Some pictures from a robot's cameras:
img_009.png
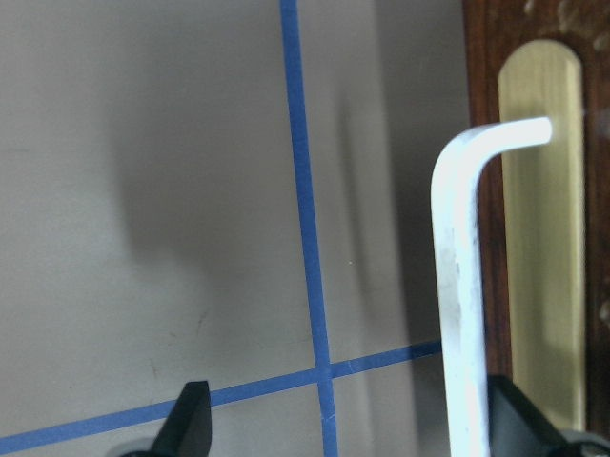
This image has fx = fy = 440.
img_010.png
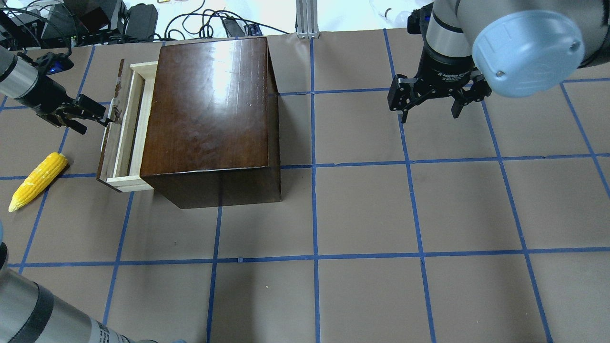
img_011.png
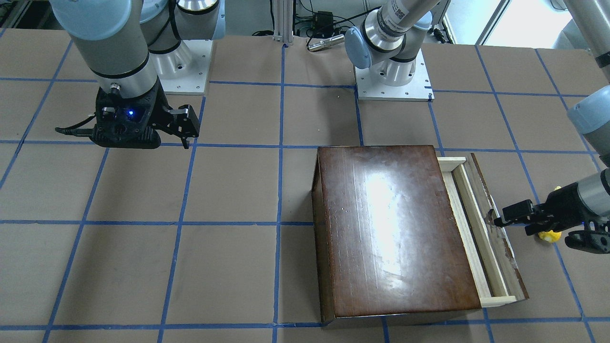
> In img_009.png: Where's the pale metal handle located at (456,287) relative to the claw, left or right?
right
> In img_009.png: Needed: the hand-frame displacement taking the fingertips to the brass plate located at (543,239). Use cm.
right 6.7 centimeters, up 5.5 centimeters, back 0.5 centimeters
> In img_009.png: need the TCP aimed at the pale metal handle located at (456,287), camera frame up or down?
up
